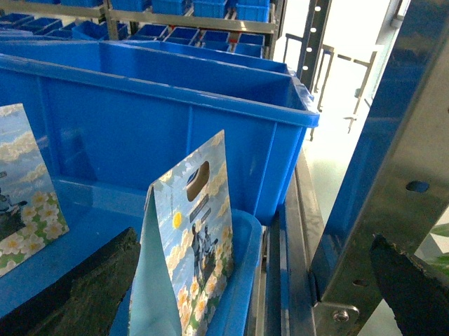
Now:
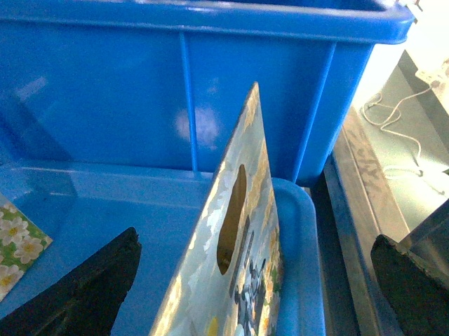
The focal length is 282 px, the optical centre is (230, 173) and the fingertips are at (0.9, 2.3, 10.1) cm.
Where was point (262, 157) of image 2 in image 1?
[222, 170]
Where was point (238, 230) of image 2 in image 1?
[200, 192]
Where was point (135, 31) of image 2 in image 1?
[163, 101]
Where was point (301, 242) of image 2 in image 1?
[247, 248]
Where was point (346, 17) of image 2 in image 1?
[281, 110]
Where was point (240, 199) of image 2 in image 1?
[204, 179]
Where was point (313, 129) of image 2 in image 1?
[266, 176]
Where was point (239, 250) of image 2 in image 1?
[198, 203]
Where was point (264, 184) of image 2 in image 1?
[222, 188]
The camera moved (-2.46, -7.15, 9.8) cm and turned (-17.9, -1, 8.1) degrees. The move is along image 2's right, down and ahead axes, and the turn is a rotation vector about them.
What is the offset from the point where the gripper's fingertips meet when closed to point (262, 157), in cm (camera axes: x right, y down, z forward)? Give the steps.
Match in image 1: (222, 170)
Lens distortion: small
Corrected for the turn = (222, 170) rotated by (17.9, 1, -8.1) degrees = (220, 80)
Parallax in y = 80 − 157 = -77 px
Pixels from centre = 80 − 173 = -93 px
Depth = (focal length × move down − pixels from centre × move ahead) ÷ parallax = (282 × (-7.15) − (-93) × 9.8) ÷ (-77) = (-2016.3 − (-911.4)) ÷ (-77) = -1104.9 ÷ (-77) = 14.3 cm
Right of the camera = (x − centre x) × depth ÷ focal length = (262 − 230) × 14.3 ÷ 282 = 1.6 cm
Down from the camera = (y − centre y) × depth ÷ focal length = (157 − 173) × 14.3 ÷ 282 = -0.8 cm
From the fingertips = (right, down, depth) − fingertips = (1.6, -0.8, 14.3) − (0.9, 2.3, 10.1) = (0.7, -3.1, 4.2) cm
If I closed now, would that point be between the fingertips? no
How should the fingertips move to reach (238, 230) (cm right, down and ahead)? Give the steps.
Match in image 1: (200, 192)
Lens distortion: small
Corrected for the turn = (200, 192) rotated by (17.9, 1, -8.1) degrees = (201, 107)
Parallax in y = 107 − 230 = -123 px
Pixels from centre = 107 − 173 = -66 px
Depth = (focal length × move down − pixels from centre × move ahead) ÷ parallax = (282 × (-7.15) − (-66) × 9.8) ÷ (-123) = (-2016.3 − (-646.8)) ÷ (-123) = -1369.5 ÷ (-123) = 11.1 cm
Right of the camera = (x − centre x) × depth ÷ focal length = (238 − 230) × 11.1 ÷ 282 = 0.3 cm
Down from the camera = (y − centre y) × depth ÷ focal length = (230 − 173) × 11.1 ÷ 282 = 2.2 cm
From the fingertips = (right, down, depth) − fingertips = (0.3, 2.2, 11.1) − (0.9, 2.3, 10.1) = (-0.6, -0.1, 1.0) cm
If I closed now, would that point be between the fingertips? maybe
